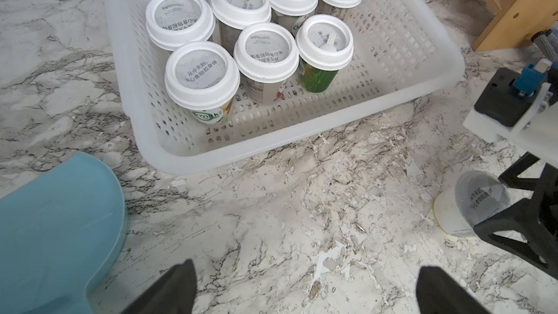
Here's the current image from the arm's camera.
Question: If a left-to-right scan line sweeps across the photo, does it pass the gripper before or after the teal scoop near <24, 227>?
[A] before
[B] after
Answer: B

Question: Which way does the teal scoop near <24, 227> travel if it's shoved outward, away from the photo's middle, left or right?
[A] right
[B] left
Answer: B

